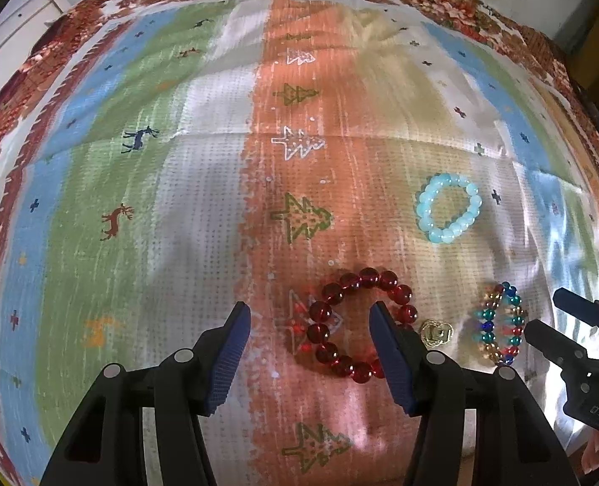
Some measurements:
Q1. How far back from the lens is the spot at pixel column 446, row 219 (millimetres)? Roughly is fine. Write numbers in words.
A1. One hundred eighty-three millimetres

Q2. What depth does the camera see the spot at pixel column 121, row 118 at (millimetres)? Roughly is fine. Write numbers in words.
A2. One hundred ninety-three millimetres

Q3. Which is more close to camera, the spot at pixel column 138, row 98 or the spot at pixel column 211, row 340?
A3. The spot at pixel column 211, row 340

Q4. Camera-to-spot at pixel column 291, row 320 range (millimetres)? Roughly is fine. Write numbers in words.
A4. One hundred forty-nine millimetres

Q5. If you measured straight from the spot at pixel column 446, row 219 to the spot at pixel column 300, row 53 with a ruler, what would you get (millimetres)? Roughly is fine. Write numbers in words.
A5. Two hundred forty-six millimetres

